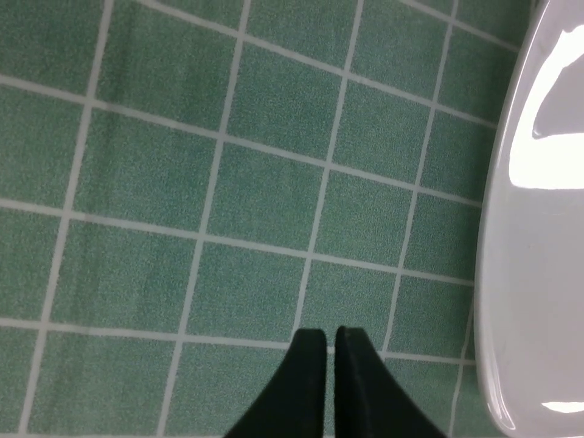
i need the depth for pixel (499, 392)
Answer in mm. Approx. 264 mm.
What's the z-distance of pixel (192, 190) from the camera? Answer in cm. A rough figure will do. Approx. 21 cm.
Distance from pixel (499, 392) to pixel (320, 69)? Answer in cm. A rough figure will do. Approx. 17 cm.
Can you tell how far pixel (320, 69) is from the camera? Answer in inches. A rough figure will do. Approx. 9 in.
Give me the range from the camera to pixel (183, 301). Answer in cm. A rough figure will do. Approx. 21 cm.
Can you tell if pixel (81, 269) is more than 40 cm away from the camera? No.
